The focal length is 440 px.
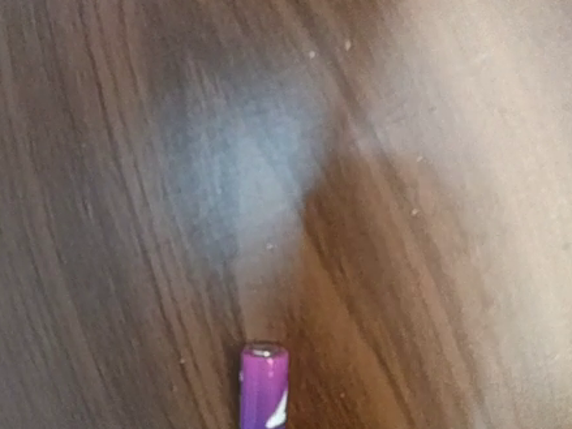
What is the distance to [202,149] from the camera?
0.097 m

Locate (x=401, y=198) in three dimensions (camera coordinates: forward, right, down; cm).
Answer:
(9.4, 2.5, -0.4)

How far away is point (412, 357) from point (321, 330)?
22 mm

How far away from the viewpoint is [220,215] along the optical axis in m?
0.097

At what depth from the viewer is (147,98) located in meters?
0.098

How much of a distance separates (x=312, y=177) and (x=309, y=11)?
1.55 inches

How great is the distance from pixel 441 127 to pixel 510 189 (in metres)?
0.021

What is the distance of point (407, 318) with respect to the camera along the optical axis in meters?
0.094

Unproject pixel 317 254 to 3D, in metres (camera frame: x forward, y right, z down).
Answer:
(0.095, 0.007, 0.009)

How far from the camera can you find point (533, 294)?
0.300 feet

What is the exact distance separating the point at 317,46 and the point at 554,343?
0.296ft

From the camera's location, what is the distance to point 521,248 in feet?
0.301

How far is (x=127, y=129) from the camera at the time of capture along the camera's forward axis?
0.099 m

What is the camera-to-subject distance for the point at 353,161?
0.311ft

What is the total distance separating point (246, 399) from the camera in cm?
8.2

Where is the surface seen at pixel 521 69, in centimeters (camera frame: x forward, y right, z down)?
(9.1, 5.6, -3.5)

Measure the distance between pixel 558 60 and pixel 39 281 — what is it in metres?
0.143

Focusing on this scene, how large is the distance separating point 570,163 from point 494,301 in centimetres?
3.8
